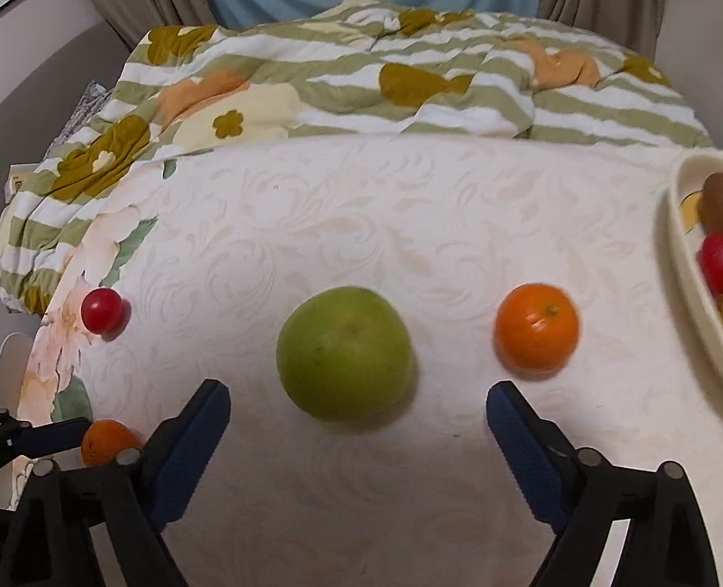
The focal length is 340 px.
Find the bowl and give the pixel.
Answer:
[688, 269]

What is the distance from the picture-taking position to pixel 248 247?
19.6 centimetres

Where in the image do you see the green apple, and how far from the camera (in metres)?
[344, 352], 0.108 metres

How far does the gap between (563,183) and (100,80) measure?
158.4cm

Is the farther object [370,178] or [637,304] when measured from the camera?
[370,178]

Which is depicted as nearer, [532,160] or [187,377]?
[187,377]

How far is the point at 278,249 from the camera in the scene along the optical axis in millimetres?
191

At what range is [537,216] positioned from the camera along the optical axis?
0.560 ft

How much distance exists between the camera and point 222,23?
3.435 ft

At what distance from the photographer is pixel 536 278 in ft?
0.51

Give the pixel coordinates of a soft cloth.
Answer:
(355, 202)

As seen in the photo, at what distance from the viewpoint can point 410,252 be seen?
0.570 feet

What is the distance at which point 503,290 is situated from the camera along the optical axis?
155 mm

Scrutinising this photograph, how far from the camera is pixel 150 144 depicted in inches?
26.71

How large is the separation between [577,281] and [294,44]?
814mm

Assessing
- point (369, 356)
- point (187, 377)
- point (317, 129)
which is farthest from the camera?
point (317, 129)

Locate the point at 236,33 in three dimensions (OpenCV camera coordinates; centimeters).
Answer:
(-33.3, -70.1, 67.5)

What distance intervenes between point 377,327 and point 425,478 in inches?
2.65

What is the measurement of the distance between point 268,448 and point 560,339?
131mm

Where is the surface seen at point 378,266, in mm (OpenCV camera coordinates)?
(9, -14, 173)
